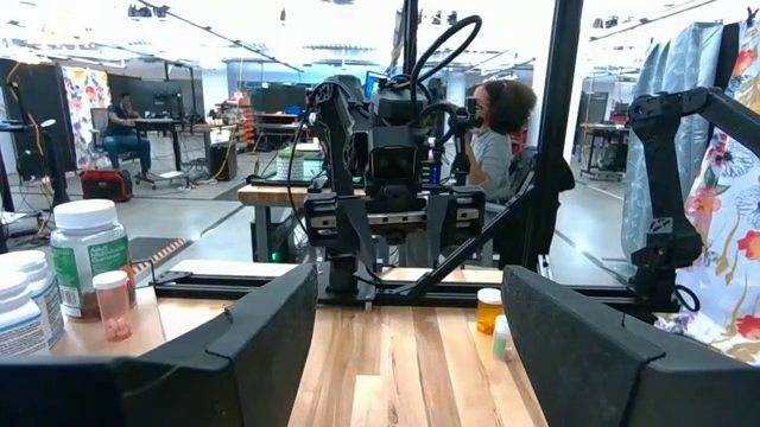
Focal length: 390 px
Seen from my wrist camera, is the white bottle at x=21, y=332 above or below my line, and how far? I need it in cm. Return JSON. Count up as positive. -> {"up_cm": -13.6}
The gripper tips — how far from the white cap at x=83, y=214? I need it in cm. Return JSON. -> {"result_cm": 40.2}
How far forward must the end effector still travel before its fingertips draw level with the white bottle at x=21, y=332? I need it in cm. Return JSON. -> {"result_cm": 15.6}
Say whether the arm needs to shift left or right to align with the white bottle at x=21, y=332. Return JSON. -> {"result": "left"}
